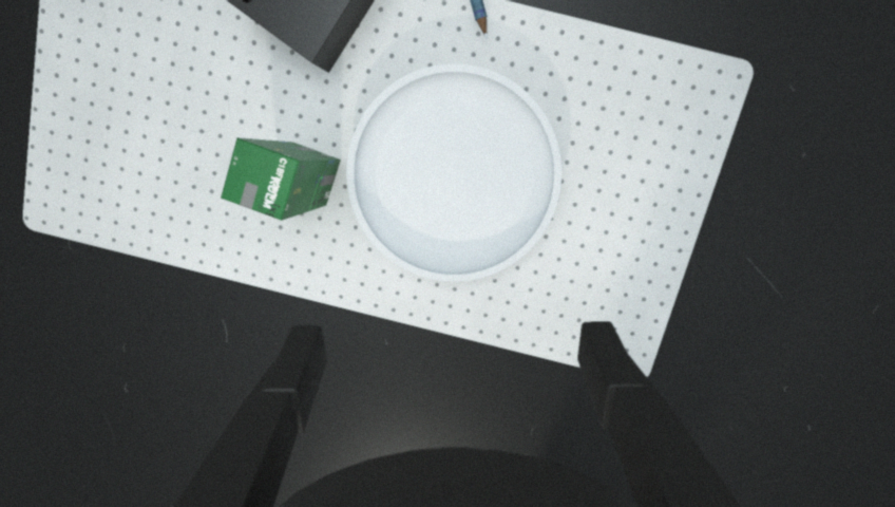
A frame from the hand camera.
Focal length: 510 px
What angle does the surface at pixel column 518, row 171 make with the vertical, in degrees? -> 90
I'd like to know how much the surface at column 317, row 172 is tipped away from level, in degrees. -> 90
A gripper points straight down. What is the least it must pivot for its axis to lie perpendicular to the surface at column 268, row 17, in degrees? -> 0
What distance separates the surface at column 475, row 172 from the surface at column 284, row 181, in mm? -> 138
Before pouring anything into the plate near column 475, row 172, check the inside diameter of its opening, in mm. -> 138
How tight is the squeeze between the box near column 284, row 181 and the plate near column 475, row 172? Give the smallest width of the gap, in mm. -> 9
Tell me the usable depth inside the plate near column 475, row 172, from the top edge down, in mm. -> 14
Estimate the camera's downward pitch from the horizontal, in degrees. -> 79
